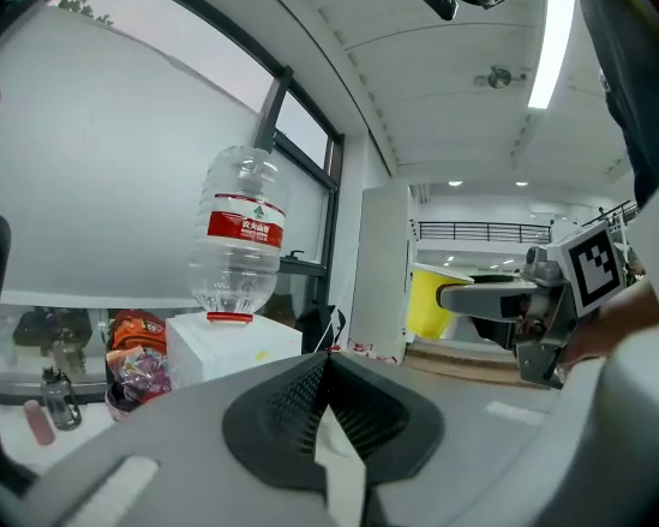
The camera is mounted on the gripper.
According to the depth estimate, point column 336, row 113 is 144 cm from the camera.
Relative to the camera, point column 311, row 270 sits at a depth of 142 cm.
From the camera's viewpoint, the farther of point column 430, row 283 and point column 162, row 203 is point column 162, row 203.
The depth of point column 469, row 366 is 158 cm.
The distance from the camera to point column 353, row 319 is 142 cm.
